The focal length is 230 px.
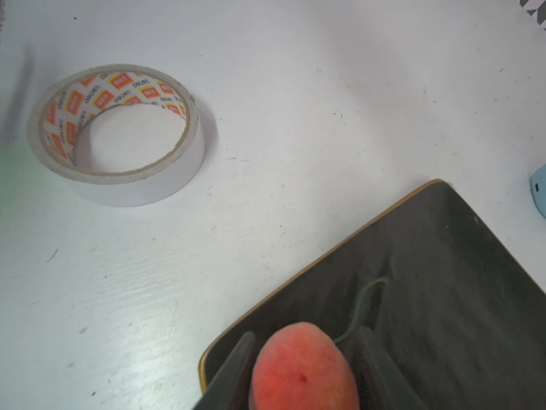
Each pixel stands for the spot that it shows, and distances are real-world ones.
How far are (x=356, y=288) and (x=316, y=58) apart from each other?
225mm

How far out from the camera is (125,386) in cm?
11.9

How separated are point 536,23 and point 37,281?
71.0cm

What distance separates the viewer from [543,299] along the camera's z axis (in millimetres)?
158

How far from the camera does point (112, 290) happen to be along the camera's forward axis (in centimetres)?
13.5

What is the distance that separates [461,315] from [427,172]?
0.375 feet

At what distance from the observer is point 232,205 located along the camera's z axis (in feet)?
0.543

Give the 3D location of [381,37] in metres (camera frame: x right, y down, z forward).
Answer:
(0.140, -0.201, 0.288)

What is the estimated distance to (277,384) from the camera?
71 millimetres

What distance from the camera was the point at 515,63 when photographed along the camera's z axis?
0.318m

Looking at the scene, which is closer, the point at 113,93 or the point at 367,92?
the point at 113,93

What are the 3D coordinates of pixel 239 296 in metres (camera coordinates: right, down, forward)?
(-0.020, 0.053, 0.141)

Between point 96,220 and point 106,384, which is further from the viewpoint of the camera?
point 96,220

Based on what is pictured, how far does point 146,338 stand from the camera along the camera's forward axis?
12.8cm

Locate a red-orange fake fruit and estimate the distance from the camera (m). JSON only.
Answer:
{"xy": [301, 373], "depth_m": 0.072}

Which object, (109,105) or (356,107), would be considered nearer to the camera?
(109,105)

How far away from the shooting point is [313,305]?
0.139 meters

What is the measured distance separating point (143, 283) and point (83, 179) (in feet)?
0.211
